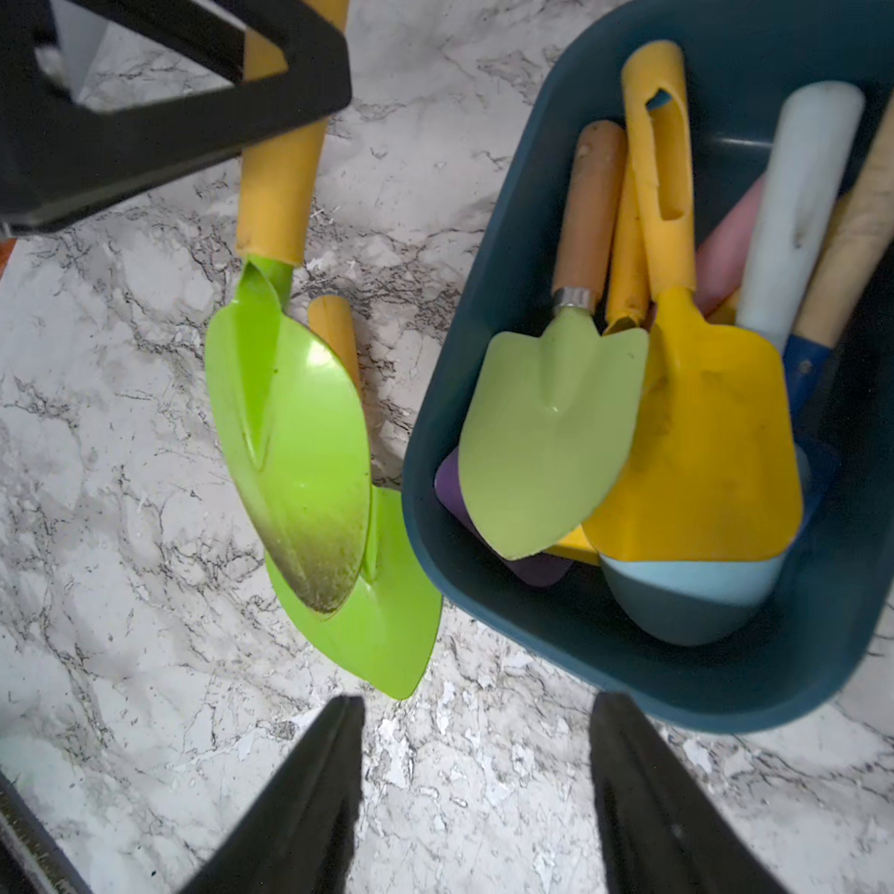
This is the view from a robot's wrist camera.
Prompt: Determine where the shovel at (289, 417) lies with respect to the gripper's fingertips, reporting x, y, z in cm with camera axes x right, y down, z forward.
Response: (-5.5, -5.8, 6.2)

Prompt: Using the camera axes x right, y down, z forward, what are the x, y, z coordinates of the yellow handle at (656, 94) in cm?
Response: (8.2, -13.7, 21.1)

